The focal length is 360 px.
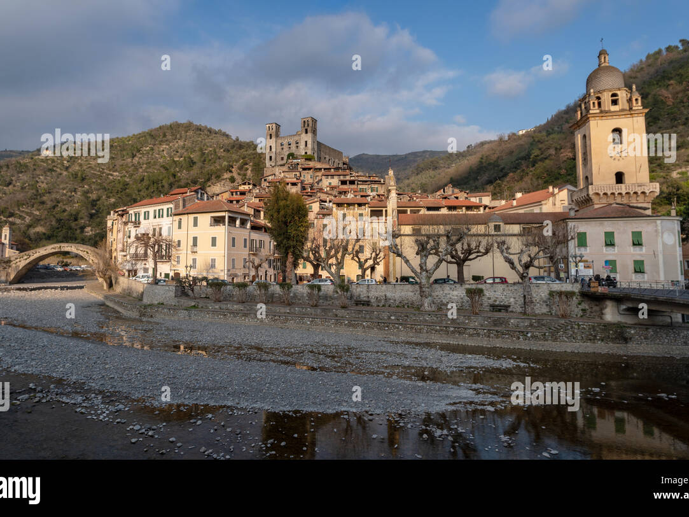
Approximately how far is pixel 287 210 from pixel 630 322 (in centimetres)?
3046

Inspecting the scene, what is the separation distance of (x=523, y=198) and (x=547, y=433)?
4772 cm

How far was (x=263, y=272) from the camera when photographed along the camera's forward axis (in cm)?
4866

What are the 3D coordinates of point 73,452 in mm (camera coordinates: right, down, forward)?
(-6011, 4305, 8200)

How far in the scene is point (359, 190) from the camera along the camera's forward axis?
76.1 meters

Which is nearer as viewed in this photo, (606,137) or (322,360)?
(322,360)

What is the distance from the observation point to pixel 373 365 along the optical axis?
1718 centimetres

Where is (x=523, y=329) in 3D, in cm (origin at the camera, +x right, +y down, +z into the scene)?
(1102, 435, 2159)

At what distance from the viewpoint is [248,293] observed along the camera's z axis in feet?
107

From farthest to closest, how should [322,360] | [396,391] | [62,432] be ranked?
1. [322,360]
2. [396,391]
3. [62,432]

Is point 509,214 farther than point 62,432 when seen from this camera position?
Yes

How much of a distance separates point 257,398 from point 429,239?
1014 inches

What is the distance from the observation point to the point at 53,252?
59507 mm

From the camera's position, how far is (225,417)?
34.4 feet

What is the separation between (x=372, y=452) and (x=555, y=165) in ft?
275

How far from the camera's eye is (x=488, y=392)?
525 inches

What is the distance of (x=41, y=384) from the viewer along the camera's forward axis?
13300mm

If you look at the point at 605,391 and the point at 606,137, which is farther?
the point at 606,137

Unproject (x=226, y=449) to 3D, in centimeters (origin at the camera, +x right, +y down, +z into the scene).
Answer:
(-269, 439, 834)

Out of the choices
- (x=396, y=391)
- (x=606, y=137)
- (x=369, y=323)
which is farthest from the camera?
(x=606, y=137)

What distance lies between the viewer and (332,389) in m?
13.2

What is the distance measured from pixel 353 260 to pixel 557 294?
22150 mm
